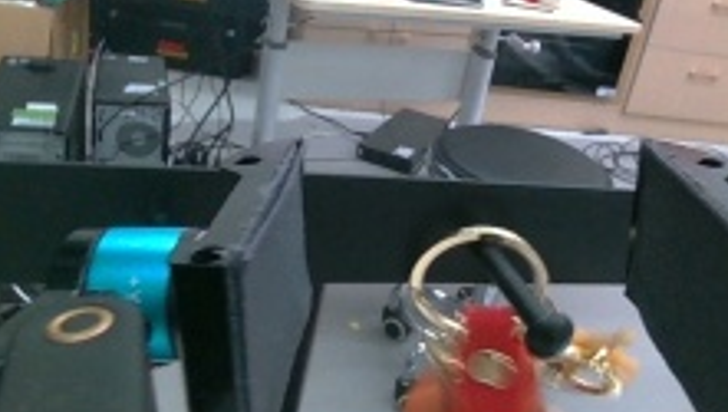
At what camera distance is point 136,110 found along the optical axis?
149.1cm

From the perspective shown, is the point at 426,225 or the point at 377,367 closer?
the point at 426,225

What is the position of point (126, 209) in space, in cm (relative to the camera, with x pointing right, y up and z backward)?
(-4.4, 0.0, -13.8)

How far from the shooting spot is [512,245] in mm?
152

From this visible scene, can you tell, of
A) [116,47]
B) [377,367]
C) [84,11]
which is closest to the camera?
[377,367]

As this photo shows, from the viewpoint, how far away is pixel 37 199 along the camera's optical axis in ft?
0.44

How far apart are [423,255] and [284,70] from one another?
162.5 centimetres

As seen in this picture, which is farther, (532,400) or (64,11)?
(64,11)

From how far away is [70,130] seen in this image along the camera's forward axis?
1324mm

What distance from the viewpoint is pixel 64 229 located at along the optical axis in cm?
13.6

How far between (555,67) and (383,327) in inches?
62.59

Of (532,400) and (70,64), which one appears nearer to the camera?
(532,400)

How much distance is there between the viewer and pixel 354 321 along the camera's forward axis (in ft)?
5.04

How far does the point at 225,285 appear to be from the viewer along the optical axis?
7.2 centimetres

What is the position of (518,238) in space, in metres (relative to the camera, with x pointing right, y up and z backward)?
(0.033, -0.007, -0.153)

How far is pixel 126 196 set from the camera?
13.7 centimetres

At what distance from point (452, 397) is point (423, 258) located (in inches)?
1.45

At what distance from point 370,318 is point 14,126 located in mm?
778

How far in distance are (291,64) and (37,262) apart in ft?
5.36

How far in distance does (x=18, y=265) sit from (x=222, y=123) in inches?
86.23

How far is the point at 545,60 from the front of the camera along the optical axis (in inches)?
105.73

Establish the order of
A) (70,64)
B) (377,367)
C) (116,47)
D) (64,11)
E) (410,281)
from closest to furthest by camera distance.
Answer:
(410,281), (377,367), (70,64), (64,11), (116,47)

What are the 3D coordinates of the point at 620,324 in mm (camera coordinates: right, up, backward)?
(597, -275, -1645)
